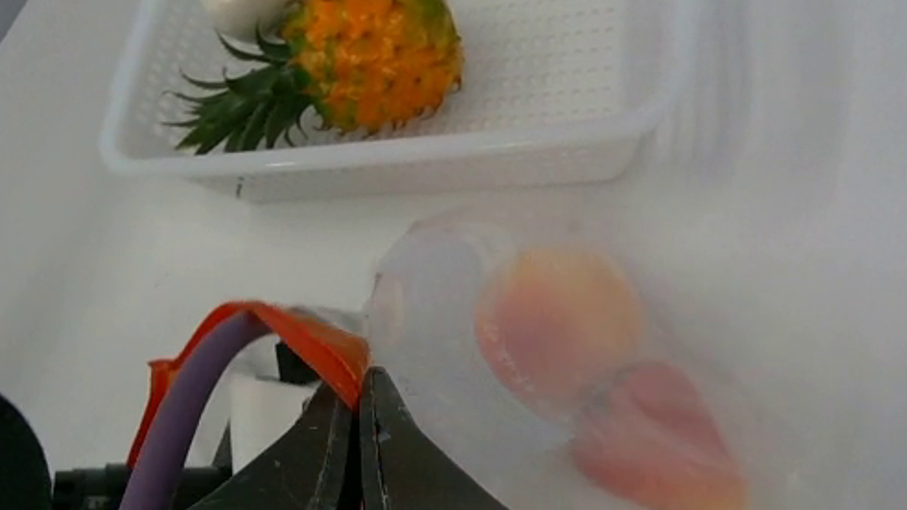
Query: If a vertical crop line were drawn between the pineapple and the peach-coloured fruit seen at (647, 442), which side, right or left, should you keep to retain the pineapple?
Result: Left.
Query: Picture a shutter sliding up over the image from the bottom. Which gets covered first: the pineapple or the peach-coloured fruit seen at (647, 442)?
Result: The peach-coloured fruit.
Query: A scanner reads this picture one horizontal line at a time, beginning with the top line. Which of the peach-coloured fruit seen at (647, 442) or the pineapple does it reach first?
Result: The pineapple.
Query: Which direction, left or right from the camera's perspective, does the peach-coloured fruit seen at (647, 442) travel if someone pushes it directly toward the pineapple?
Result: Left.
